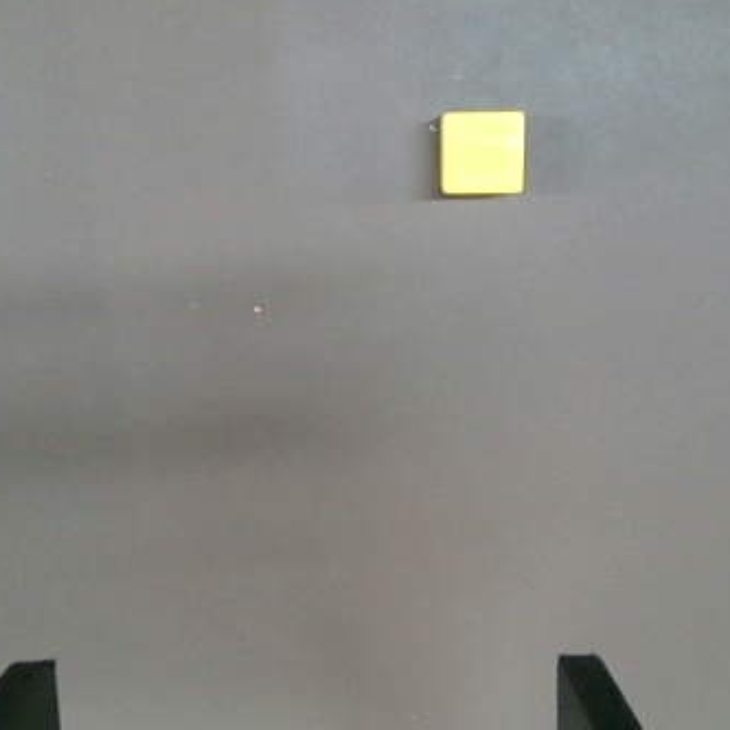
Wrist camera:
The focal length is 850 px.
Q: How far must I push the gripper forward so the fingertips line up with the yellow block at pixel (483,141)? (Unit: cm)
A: 38
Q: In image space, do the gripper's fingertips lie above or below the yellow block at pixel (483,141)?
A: below
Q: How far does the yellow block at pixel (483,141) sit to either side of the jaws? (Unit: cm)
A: right 9
